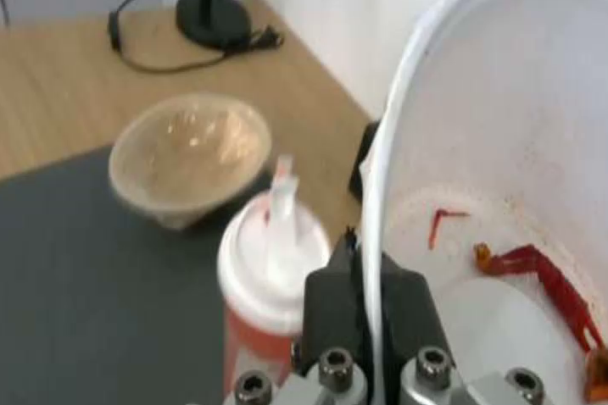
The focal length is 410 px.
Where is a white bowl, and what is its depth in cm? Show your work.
Position in the image: (200, 146)
Edges: (119, 198), (256, 111)
Size in the image = sqrt((256 - 119)^2 + (198 - 111)^2) = 162 px
True size ≈ 20.9 cm
Distance = focal length * true size / size in the image = 410 * 20.9 / 162 = 52.9 cm
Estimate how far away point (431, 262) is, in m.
0.206
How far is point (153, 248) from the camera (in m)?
0.500
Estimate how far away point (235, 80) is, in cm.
72.4
